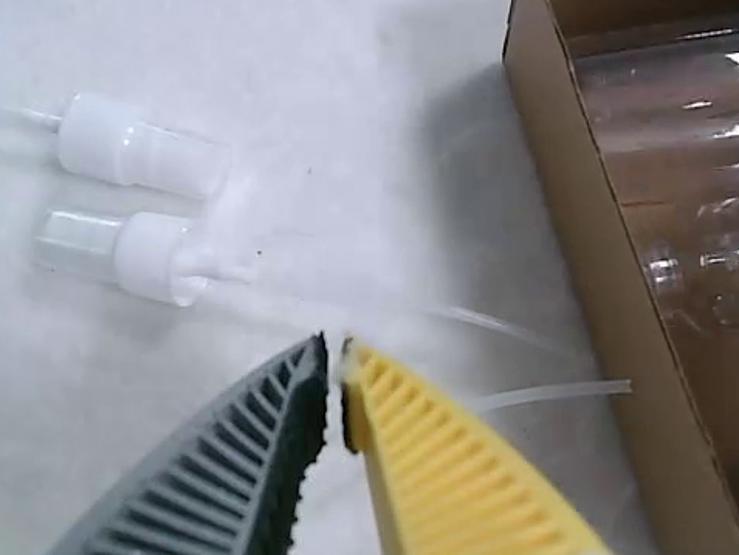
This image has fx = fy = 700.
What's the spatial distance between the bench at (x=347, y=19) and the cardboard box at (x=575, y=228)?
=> 0.125 meters
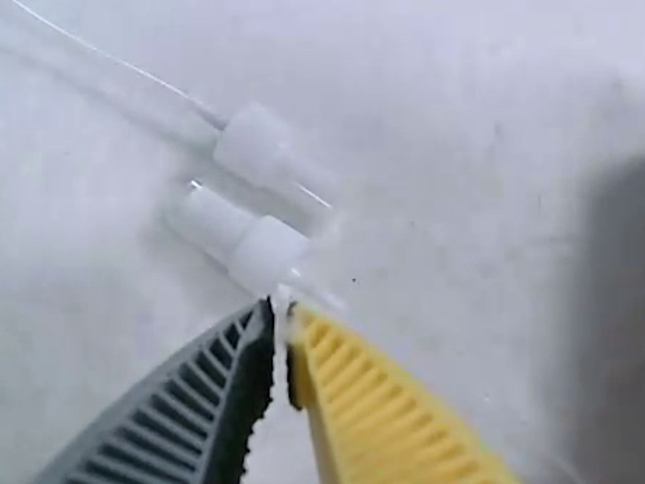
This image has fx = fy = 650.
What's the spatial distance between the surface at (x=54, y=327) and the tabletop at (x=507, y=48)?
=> 0.194 meters
